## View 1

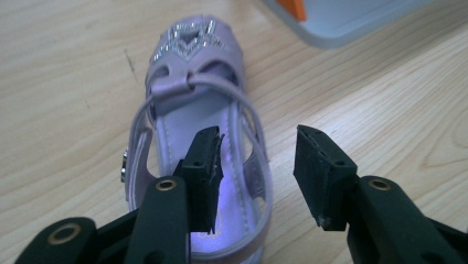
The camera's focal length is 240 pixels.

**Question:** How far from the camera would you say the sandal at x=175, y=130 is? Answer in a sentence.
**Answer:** Seen from the camera, the sandal at x=175, y=130 lies at a depth of 13.3 cm.

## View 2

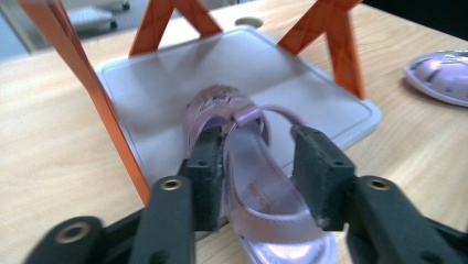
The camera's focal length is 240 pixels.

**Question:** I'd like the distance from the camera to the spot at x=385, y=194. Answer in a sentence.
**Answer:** In camera coordinates, the spot at x=385, y=194 has a depth of 6.3 cm.

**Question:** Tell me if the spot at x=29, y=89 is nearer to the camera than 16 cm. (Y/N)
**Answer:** N.

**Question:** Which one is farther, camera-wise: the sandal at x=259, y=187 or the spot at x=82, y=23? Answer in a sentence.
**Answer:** Of the sandal at x=259, y=187 and the spot at x=82, y=23, the one with the larger depth is the spot at x=82, y=23.

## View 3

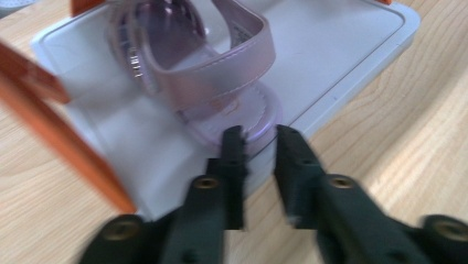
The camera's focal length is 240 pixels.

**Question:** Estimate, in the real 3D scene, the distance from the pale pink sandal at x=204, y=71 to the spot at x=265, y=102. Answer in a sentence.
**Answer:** A string stretched from the pale pink sandal at x=204, y=71 to the spot at x=265, y=102 would measure 4.6 cm.

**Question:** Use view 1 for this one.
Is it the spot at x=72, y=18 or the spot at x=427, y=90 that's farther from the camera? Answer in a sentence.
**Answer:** In terms of distance to the camera, between the spot at x=72, y=18 and the spot at x=427, y=90 the larger belongs to the spot at x=72, y=18.

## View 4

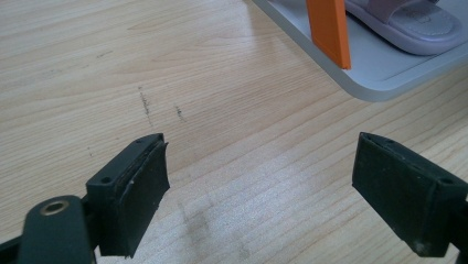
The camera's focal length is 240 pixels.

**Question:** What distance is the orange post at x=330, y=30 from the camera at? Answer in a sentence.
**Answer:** From where the picture was taken, the orange post at x=330, y=30 is about 17.0 cm away.

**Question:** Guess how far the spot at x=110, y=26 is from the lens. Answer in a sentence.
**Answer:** Relative to the camera, the spot at x=110, y=26 sits at a depth of 23.0 cm.

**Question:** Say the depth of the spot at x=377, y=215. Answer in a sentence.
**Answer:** The distance between the lens and the spot at x=377, y=215 is 13.1 cm.

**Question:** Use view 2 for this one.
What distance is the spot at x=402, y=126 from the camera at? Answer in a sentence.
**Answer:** Measured from the camera, the spot at x=402, y=126 is 24.7 cm away.

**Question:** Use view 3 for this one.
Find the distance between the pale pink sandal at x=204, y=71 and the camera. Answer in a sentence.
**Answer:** The estimated depth of the pale pink sandal at x=204, y=71 from the camera is 10.3 cm.

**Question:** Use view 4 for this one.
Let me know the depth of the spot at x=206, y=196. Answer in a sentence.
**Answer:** Measured from the camera, the spot at x=206, y=196 is 14.0 cm away.

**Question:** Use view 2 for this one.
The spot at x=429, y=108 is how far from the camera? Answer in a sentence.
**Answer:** Along the camera's viewing axis, the spot at x=429, y=108 is 26.6 cm out.

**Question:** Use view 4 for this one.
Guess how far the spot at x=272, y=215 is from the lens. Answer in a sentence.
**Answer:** The depth of the spot at x=272, y=215 is 13.3 cm.

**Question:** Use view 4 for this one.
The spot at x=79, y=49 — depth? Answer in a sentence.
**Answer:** The spot at x=79, y=49 has a depth from the camera of 21.4 cm.

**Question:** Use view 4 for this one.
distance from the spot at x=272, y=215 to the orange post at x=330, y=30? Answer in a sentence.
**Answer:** The straight-line distance between the spot at x=272, y=215 and the orange post at x=330, y=30 is 13.4 cm.

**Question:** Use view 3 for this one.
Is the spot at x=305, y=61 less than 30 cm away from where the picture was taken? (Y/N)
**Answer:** Y.

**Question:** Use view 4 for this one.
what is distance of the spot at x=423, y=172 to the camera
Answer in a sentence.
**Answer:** The spot at x=423, y=172 has a depth from the camera of 6.6 cm.

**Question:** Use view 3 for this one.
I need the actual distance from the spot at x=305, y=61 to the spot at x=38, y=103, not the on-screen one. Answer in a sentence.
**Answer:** The spot at x=38, y=103 lies at a distance from the spot at x=305, y=61 of about 15.7 cm.

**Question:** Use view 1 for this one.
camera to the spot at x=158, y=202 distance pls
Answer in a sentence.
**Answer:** Along the camera's viewing axis, the spot at x=158, y=202 is 6.2 cm out.

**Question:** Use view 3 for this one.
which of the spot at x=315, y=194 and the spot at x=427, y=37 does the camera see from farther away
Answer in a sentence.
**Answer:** Of the spot at x=315, y=194 and the spot at x=427, y=37, the more distant from the viewpoint is the spot at x=427, y=37.

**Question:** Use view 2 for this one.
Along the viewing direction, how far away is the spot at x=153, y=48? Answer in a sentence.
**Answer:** By my estimate, the spot at x=153, y=48 is 32.5 cm from the camera.

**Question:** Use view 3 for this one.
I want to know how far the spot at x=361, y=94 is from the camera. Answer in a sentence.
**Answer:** The estimated depth of the spot at x=361, y=94 from the camera is 15.8 cm.

